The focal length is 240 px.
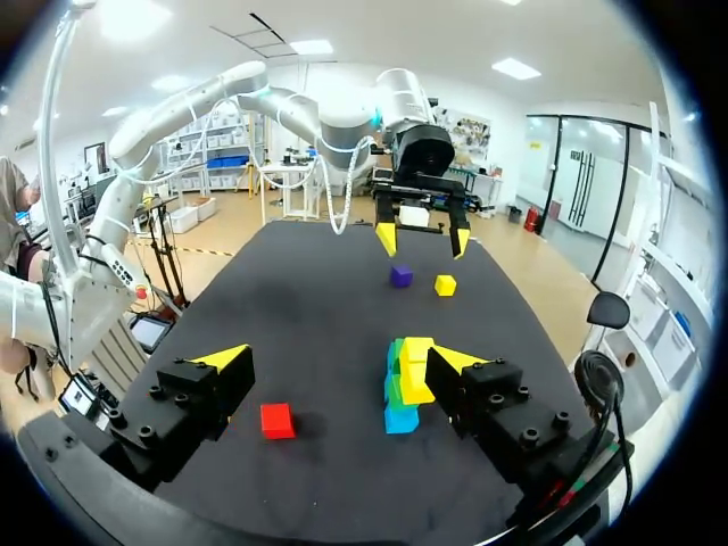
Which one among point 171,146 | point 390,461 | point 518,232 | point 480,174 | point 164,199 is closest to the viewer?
point 390,461

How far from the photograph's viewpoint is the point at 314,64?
3153 millimetres

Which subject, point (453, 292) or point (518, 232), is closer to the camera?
point (453, 292)

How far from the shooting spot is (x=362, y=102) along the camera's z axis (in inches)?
14.05

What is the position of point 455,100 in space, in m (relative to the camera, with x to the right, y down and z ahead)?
(1.909, -2.962, 3.260)

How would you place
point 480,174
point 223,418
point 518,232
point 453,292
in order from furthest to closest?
1. point 480,174
2. point 518,232
3. point 453,292
4. point 223,418

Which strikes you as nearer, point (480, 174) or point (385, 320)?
point (385, 320)

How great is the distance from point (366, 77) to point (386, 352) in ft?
14.689

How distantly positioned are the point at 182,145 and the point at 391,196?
5325 mm

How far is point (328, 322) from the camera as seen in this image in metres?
0.367

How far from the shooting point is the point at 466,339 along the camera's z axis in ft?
1.120

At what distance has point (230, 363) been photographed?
0.085 metres

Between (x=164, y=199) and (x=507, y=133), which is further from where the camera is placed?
(x=507, y=133)

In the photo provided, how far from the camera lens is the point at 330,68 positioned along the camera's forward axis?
318.9 centimetres

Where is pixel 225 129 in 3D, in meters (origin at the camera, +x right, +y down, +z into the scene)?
(-2.270, -2.516, 3.491)

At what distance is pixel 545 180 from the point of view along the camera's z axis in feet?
10.025

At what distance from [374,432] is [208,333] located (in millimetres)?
274

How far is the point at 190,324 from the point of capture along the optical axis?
32.3 centimetres

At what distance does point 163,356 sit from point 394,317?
373mm

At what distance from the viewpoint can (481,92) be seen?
10.073 ft

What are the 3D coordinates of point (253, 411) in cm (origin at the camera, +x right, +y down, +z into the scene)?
(-10.9, 16.6, 22.2)

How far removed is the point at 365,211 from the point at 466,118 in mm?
2678

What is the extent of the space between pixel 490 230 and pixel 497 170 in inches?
63.05
